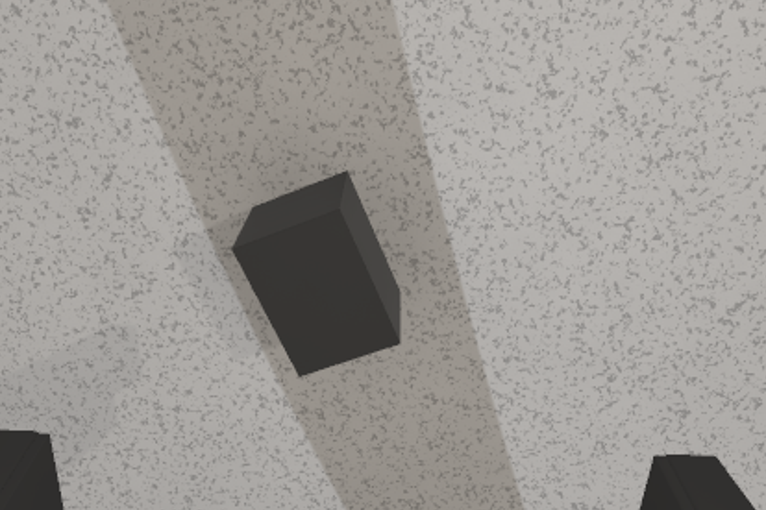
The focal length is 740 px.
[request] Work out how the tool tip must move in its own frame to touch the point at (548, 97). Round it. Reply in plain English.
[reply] Seen from the gripper's frame, the fingertips reach the point at (548, 97) by moving 6 cm to the right, 2 cm up and 16 cm forward.
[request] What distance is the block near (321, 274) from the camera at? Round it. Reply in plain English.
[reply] The camera is separated from the block near (321, 274) by 23 cm.
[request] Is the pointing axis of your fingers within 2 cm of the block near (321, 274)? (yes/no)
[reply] No
